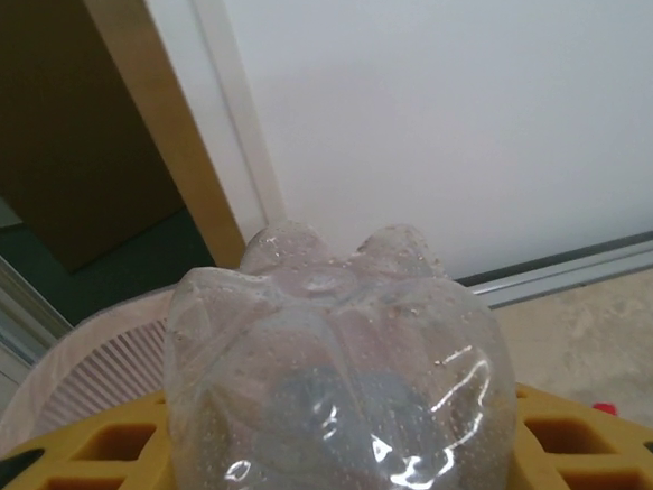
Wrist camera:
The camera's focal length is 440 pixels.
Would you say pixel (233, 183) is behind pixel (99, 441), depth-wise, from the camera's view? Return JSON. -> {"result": true}
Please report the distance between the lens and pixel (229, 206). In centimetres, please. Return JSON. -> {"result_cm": 52.9}
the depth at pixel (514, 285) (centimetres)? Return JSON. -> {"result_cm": 63.4}
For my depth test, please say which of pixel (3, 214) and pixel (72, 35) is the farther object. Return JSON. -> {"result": "pixel (3, 214)"}
